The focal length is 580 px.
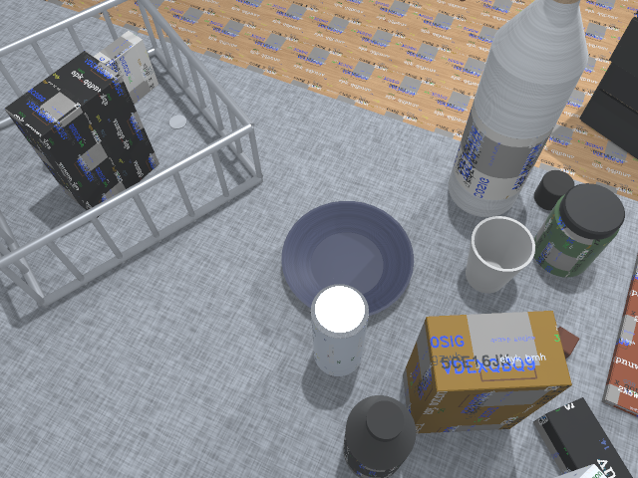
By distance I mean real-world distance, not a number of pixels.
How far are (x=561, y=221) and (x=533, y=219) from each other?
4.14 inches

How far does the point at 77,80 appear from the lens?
2.051 ft

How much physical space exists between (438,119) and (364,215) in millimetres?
1402

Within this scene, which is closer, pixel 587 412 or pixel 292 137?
pixel 587 412

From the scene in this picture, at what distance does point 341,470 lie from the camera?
0.583 metres

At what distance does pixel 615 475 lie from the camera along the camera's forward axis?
53.9 cm

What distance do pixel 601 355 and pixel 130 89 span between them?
0.682m

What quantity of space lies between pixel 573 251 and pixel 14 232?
0.664 meters

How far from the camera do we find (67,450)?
59.7 centimetres

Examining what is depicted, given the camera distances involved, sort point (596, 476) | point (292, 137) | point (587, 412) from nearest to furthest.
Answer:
point (596, 476) → point (587, 412) → point (292, 137)

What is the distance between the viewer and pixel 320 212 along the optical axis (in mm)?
707

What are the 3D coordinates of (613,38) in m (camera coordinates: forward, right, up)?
(2.184, 1.113, 0.759)

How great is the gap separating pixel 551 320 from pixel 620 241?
300mm

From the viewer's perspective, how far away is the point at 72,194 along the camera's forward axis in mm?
721

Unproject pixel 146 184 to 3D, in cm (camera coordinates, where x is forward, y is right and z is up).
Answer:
(61.9, -18.5, 5.8)

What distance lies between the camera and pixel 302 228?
698 millimetres

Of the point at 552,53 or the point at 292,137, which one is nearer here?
the point at 552,53

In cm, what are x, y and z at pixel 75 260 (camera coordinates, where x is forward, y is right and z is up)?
(70.3, -29.7, -2.6)

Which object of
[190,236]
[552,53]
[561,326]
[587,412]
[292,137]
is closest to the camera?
[552,53]

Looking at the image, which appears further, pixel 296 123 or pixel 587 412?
pixel 296 123

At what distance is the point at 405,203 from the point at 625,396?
0.325 m

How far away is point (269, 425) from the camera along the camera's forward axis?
0.606 m

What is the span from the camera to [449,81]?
209.4 centimetres
